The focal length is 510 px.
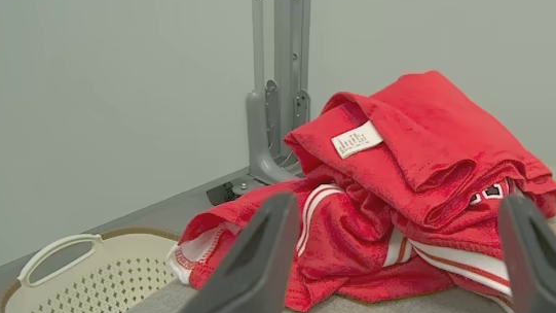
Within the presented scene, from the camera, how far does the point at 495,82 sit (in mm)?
822

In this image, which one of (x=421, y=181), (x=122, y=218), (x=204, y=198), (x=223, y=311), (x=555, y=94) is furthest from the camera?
(x=204, y=198)

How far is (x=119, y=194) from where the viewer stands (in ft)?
3.092

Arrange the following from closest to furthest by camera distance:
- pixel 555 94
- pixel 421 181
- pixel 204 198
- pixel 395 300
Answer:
pixel 421 181 → pixel 395 300 → pixel 555 94 → pixel 204 198

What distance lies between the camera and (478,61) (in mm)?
833

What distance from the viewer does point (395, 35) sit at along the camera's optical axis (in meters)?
0.934

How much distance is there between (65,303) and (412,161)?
2.033ft

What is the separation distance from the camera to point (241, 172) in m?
1.153

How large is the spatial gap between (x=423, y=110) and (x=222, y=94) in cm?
73.1

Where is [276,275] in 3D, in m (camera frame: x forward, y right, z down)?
(0.089, 0.000, 0.021)

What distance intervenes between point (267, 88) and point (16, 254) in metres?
0.560

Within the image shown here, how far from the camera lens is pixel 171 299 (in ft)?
1.164

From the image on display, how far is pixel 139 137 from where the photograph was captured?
93.5 cm

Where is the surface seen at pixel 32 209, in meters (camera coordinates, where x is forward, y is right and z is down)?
(0.841, -0.365, 0.082)

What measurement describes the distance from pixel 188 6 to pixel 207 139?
0.257 metres

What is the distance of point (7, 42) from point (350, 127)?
0.575 m

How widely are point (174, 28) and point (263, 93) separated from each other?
0.259 meters

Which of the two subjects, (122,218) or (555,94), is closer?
(555,94)

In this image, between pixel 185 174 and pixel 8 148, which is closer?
pixel 8 148

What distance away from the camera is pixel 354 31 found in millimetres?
995

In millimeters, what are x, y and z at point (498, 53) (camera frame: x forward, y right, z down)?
(803, 368, -177)

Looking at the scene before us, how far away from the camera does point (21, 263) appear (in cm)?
85.3

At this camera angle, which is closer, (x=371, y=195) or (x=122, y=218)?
(x=371, y=195)
